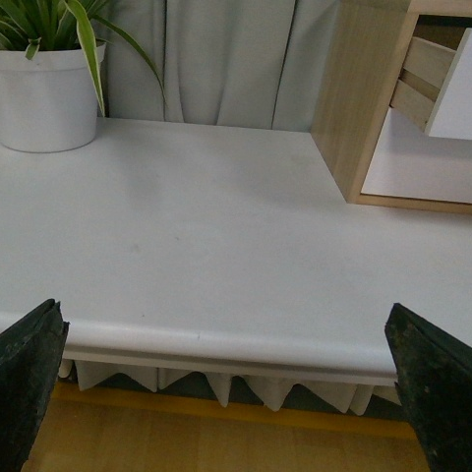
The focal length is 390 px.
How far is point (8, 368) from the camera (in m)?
0.074
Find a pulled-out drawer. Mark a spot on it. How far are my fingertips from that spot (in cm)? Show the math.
Where the fingertips would meet: pixel (224, 312), depth ≈ 10.2 cm
Pulled-out drawer: pixel (470, 93), depth ≈ 30.4 cm
Forward = object depth - fingertip depth = 30.4 - 10.2 = 20.2 cm
Right of the fingertips ≈ 21.3 cm
Down from the fingertips ≈ -13.4 cm
Distance = √(forward² + right² + down²) = √(20.2² + 21.3² + (-13.4)²) = 32.3 cm
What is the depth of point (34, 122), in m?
0.508
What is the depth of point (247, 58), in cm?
60.2
